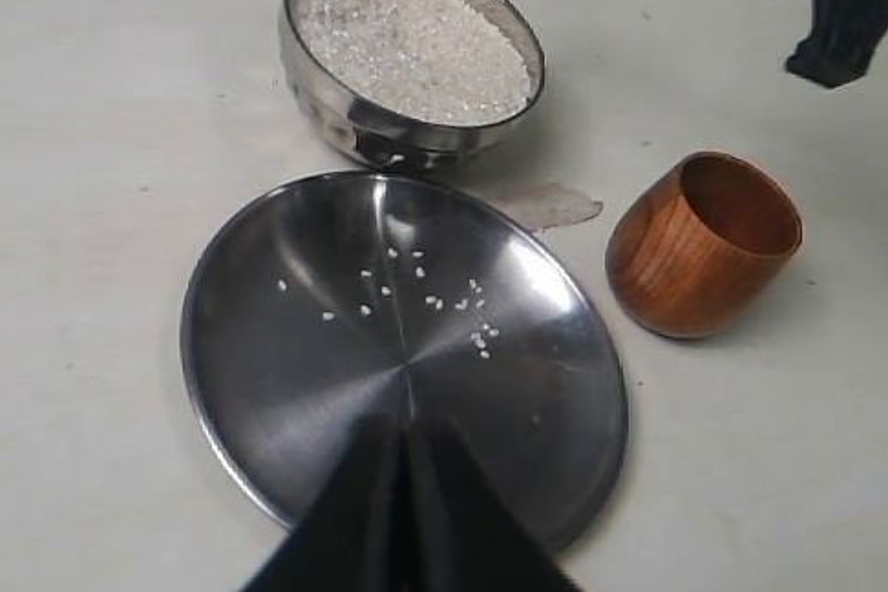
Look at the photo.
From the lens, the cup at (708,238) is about 42.1 cm away.
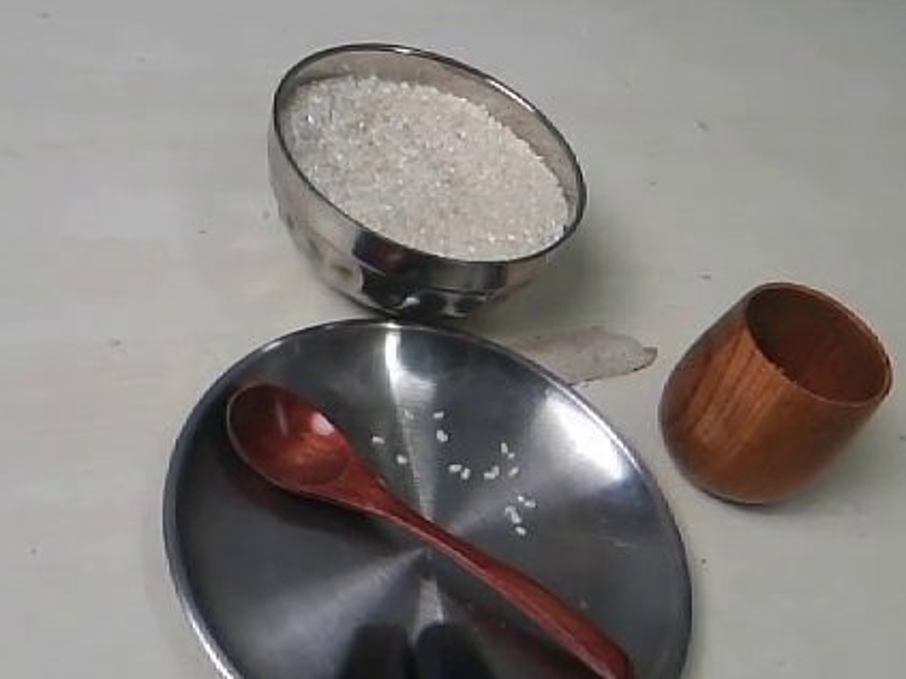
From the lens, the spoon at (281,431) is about 40.2 cm away.
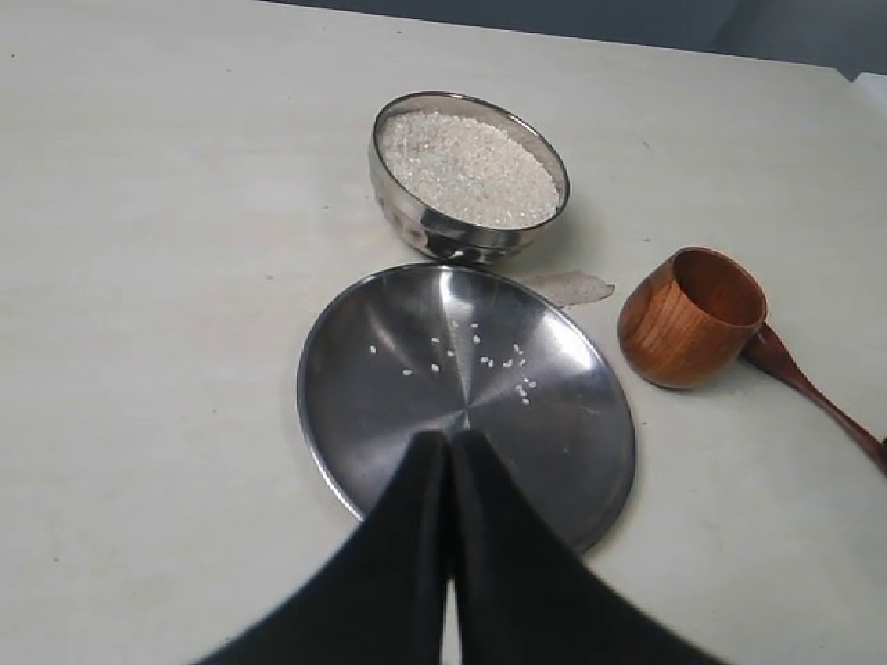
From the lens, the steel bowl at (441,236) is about 42.5 cm away.
